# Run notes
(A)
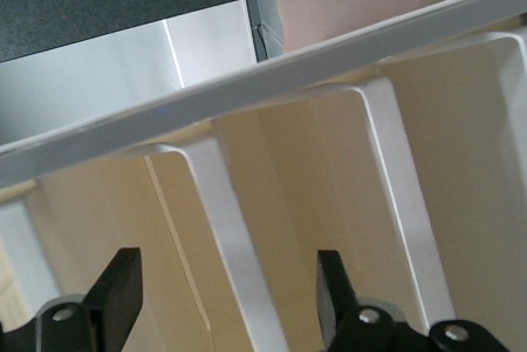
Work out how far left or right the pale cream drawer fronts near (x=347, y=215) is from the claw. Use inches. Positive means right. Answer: +2.3
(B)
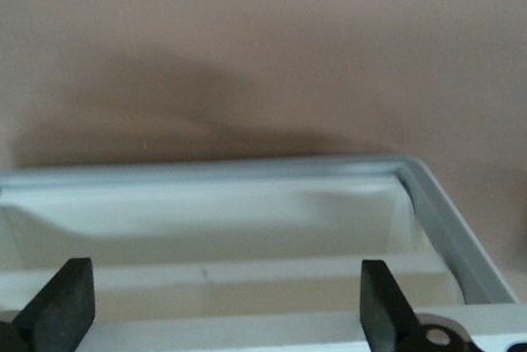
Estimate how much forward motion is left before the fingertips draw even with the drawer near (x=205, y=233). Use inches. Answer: 5.2
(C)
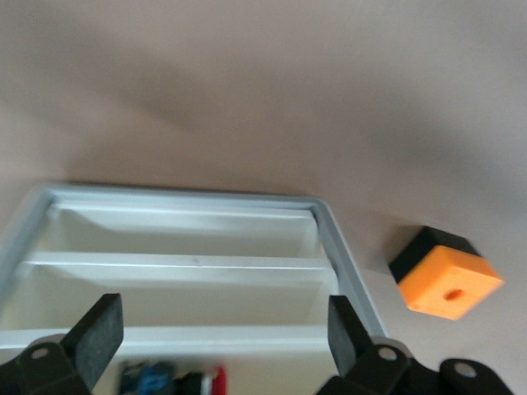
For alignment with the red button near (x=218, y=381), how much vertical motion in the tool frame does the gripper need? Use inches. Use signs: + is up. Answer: -3.7
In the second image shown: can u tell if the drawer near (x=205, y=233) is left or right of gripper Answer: left
